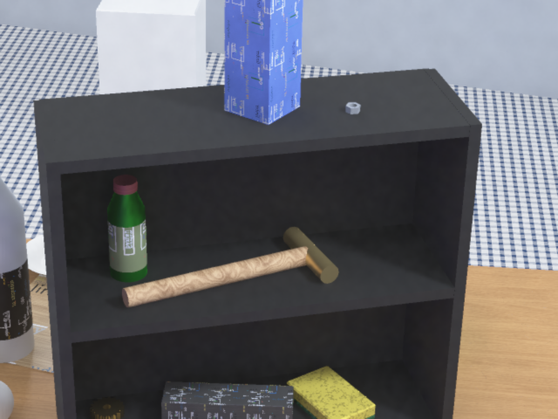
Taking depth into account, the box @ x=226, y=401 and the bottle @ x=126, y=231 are thirty centimetres apart.
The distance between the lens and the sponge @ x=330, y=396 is one hundred ninety-one centimetres.
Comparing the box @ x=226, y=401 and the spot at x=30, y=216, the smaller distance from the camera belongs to the box @ x=226, y=401.
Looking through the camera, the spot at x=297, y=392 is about one hundred ninety-two centimetres away.
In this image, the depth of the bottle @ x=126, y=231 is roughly one hundred seventy-four centimetres.
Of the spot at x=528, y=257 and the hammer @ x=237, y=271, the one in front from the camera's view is the hammer @ x=237, y=271.
